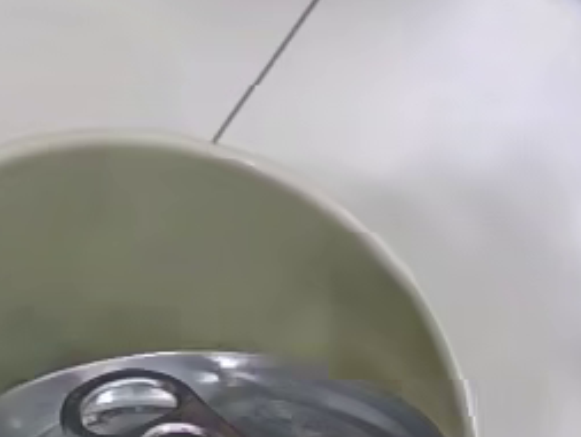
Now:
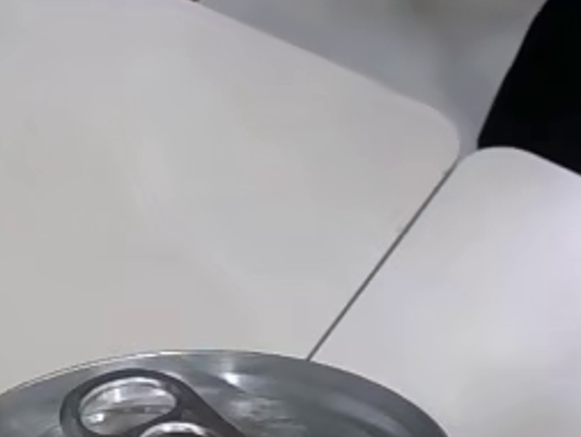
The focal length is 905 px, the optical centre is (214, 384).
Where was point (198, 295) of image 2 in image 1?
[118, 65]
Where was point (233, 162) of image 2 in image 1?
out of view
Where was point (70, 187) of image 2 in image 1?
out of view
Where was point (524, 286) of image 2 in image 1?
[429, 52]
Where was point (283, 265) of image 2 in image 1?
[199, 35]
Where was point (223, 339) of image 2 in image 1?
[145, 108]
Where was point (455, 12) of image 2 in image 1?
out of view
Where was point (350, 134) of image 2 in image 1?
out of view
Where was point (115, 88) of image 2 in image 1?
out of view
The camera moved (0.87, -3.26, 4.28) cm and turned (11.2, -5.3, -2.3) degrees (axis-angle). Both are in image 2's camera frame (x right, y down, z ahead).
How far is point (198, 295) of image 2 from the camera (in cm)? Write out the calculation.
In image 1: (118, 65)
Lens distortion: small
Without the rotation = (118, 65) rotated by (-11.2, 5.3, 2.3) degrees = (214, 253)
Parallax in y = 253 − 295 = -42 px
Pixels from centre = 253 − 384 = -131 px
Depth = (focal length × move down − pixels from centre × move ahead) / parallax = (905 × (-3.26) − (-131) × 4.28) / (-42) = (-2950.3 − (-560.68)) / (-42) = -2389.62 / (-42) = 56.9 cm
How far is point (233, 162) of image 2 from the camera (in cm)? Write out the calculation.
In image 1: out of view, so can't triangulate
Depth ≈ 62.5 cm
